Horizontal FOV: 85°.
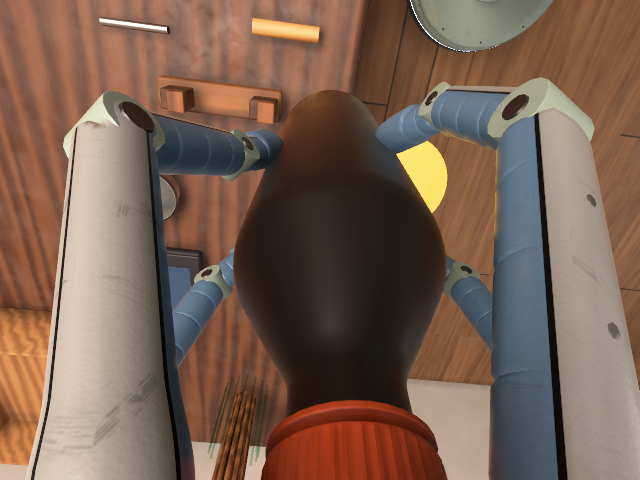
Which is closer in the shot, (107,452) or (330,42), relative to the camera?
(107,452)

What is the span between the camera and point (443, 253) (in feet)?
0.341

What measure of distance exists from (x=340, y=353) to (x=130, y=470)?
4.2 cm

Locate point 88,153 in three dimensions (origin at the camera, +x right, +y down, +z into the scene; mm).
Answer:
(-40, -15, 61)

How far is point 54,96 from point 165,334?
2.427ft

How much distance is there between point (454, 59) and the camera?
4.312 ft

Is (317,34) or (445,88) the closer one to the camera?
(445,88)

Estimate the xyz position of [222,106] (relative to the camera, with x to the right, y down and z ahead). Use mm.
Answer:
(-160, -219, 576)

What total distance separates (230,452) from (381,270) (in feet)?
2.911

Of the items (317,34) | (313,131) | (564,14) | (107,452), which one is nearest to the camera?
(107,452)

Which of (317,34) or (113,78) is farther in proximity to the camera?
(113,78)

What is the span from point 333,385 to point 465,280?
100 millimetres

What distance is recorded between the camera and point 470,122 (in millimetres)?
86

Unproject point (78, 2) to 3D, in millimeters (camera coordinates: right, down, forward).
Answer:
(-362, -356, 526)

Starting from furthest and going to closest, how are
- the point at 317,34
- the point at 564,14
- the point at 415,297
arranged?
the point at 564,14 → the point at 317,34 → the point at 415,297

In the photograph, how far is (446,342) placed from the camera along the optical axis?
2070 mm

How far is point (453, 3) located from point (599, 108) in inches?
33.31

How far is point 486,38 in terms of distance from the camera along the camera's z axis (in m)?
1.047

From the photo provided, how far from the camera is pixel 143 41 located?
55.1cm

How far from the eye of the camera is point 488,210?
1.630m

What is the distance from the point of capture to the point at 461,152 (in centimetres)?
149.3

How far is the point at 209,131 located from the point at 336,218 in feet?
0.144

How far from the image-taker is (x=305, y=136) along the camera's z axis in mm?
141
